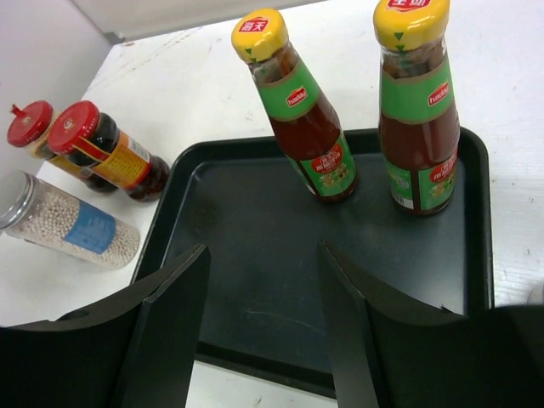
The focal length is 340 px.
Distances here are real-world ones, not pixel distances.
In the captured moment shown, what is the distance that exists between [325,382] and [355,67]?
346 millimetres

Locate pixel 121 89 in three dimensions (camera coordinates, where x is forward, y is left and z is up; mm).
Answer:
(613, 280, 217)

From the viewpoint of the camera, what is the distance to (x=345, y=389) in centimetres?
9.5

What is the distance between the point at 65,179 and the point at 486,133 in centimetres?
60.4

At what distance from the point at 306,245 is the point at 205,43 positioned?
1.384 ft

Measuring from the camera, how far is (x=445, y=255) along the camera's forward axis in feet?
0.907

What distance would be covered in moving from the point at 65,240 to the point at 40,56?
52.7cm

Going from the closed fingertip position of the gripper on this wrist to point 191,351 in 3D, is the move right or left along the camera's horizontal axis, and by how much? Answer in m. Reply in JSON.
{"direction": "left", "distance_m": 0.024}

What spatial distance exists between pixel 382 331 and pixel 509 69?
0.375 metres

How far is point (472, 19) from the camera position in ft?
1.209

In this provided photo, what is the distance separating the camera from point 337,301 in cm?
10.4

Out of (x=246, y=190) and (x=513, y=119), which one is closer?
(x=513, y=119)

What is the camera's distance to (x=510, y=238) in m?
0.263

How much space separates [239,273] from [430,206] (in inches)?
7.60

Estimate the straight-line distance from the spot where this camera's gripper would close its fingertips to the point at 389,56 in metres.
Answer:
0.116

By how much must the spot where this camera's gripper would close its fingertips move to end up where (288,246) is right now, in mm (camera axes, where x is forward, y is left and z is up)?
(189, -20, -20)

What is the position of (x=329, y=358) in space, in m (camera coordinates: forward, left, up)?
(0.278, -0.047, -0.126)

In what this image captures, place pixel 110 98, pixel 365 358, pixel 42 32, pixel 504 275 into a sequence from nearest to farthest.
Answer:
1. pixel 365 358
2. pixel 504 275
3. pixel 110 98
4. pixel 42 32

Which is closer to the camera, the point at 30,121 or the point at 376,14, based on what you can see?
the point at 376,14

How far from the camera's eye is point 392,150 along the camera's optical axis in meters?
0.226

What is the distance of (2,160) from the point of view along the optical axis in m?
0.622

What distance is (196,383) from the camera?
0.315 metres

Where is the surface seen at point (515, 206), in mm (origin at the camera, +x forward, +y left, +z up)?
(271, -199, 0)

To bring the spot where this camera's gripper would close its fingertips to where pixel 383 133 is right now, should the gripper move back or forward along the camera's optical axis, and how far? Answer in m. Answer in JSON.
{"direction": "forward", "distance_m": 0.074}

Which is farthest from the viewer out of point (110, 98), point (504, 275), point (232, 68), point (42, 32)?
point (42, 32)

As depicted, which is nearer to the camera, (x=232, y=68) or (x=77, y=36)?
(x=232, y=68)

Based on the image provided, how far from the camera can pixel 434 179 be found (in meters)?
0.241
